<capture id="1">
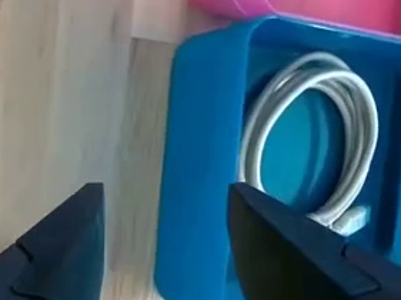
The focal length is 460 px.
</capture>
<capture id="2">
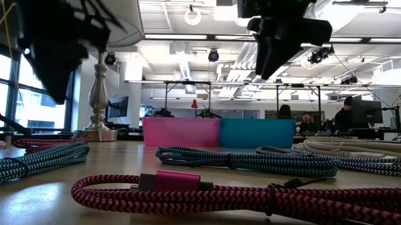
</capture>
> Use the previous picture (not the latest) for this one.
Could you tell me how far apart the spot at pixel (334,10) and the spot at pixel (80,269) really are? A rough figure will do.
0.34 m
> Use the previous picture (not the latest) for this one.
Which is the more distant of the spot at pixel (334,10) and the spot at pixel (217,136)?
the spot at pixel (334,10)
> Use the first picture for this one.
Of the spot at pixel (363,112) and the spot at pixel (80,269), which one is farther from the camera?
the spot at pixel (363,112)
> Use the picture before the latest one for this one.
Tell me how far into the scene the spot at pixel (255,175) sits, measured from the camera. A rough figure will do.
0.31 m
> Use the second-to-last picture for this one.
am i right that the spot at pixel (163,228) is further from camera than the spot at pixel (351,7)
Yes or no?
no
